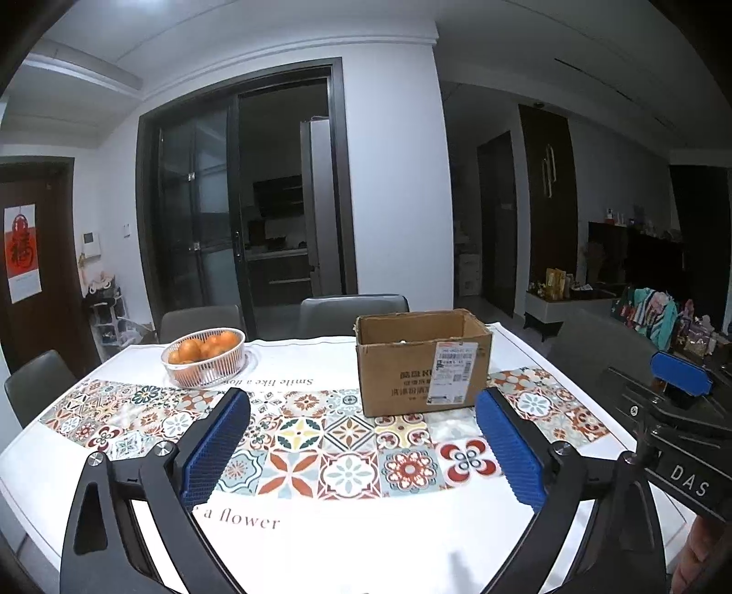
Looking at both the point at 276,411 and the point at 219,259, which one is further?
the point at 219,259

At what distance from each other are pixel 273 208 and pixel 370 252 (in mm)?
2507

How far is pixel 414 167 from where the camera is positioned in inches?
57.09

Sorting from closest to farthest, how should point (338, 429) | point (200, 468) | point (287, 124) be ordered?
point (200, 468) → point (338, 429) → point (287, 124)

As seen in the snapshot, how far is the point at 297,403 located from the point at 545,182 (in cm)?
282.6

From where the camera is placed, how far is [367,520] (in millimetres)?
284

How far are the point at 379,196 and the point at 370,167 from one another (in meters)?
0.178

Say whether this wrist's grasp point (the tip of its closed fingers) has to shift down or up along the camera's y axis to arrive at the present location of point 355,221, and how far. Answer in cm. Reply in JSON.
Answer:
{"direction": "up", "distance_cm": 54.3}

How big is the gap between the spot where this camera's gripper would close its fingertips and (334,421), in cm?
39.9

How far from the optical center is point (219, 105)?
4.465 feet

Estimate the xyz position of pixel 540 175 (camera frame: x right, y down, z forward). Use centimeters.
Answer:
(172.1, -131.1, 208.8)

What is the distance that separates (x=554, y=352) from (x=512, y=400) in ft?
0.954

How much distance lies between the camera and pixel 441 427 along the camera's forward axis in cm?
44.8

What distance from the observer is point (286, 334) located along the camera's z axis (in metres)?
2.830

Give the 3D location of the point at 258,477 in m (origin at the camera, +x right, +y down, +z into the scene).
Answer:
(-0.159, 0.255, 0.353)

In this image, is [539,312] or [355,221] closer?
[355,221]

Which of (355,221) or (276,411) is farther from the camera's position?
(355,221)

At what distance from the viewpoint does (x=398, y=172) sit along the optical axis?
1.460 metres

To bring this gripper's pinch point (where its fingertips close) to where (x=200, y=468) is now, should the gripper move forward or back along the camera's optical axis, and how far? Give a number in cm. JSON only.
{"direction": "back", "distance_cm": 6.1}

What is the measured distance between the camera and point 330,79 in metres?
1.309

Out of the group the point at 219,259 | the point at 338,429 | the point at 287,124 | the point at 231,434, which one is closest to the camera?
the point at 231,434

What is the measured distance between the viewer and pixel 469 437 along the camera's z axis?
413mm

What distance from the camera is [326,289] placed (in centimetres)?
185.2

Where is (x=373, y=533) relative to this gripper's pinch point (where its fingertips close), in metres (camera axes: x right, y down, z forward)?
(0.013, 0.238, 0.133)

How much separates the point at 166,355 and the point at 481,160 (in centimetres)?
386.3

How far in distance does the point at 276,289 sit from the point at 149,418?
10.564 feet

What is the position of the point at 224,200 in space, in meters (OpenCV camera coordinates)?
(-0.904, -0.724, 1.585)
